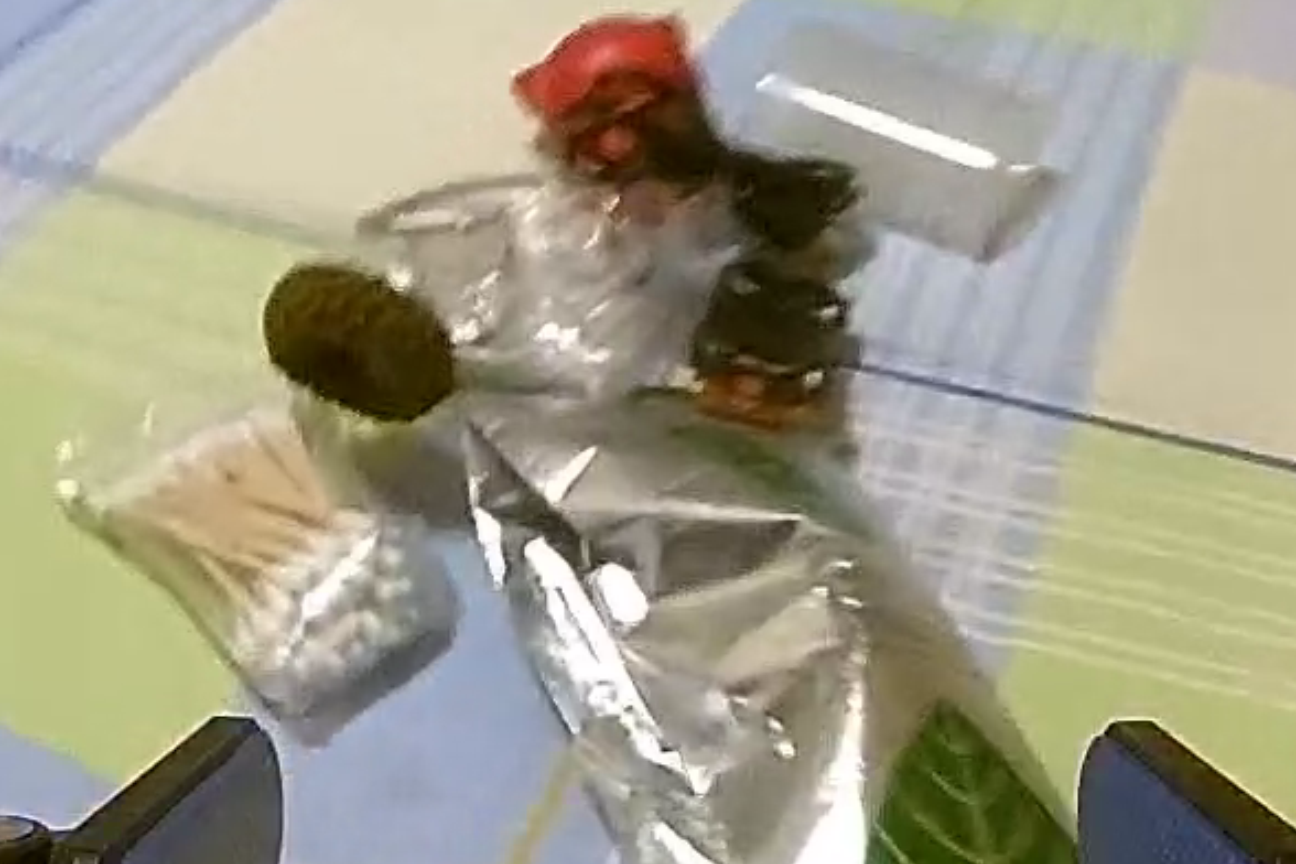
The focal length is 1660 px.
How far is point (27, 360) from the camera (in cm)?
40.5
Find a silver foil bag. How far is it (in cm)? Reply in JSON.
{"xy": [838, 834], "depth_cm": 25.0}
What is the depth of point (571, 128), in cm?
44.1
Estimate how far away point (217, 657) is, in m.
0.333
